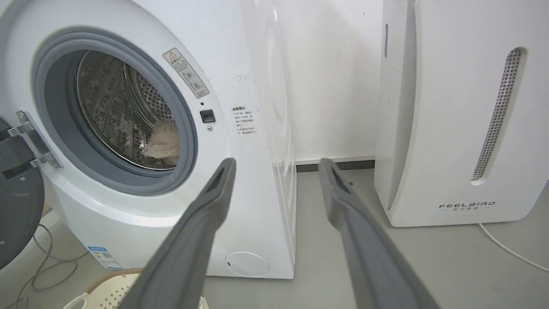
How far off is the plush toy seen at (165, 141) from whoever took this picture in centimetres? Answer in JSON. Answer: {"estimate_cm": 61.5}
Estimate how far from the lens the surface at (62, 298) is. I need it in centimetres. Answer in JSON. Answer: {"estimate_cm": 62.0}
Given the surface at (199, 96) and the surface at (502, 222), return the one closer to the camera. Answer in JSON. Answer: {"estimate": "surface at (199, 96)"}
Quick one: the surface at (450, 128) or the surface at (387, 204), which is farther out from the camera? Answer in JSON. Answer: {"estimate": "surface at (387, 204)"}
